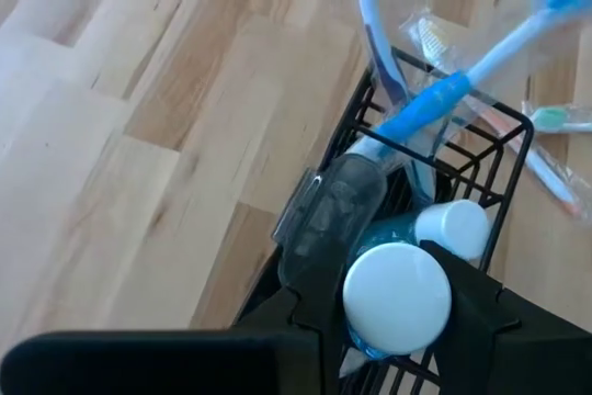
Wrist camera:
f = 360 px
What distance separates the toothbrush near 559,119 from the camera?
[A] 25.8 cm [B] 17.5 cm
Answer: A
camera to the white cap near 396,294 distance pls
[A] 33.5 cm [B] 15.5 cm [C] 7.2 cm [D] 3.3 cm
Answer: C
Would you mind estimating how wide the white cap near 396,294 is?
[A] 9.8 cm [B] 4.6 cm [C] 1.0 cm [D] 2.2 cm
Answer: D
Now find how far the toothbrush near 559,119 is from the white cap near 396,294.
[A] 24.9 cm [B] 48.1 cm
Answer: A
